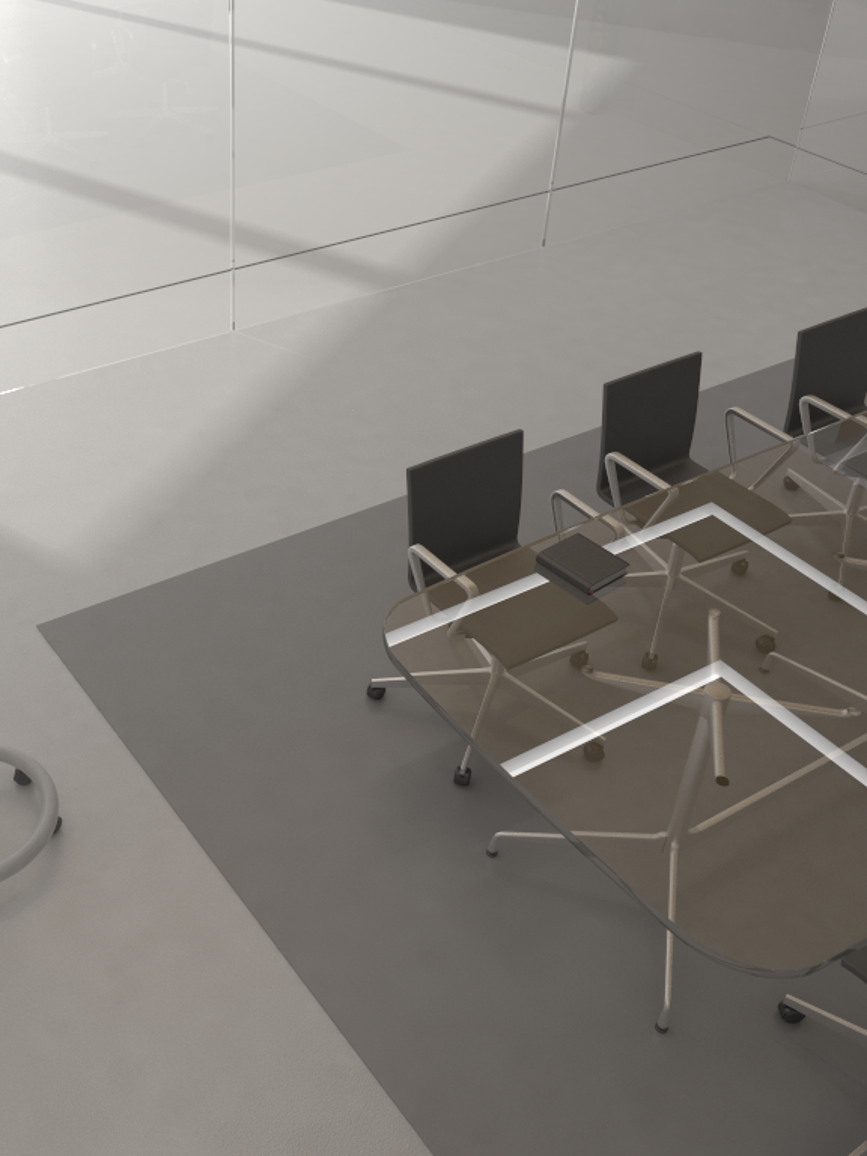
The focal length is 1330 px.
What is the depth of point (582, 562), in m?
3.505
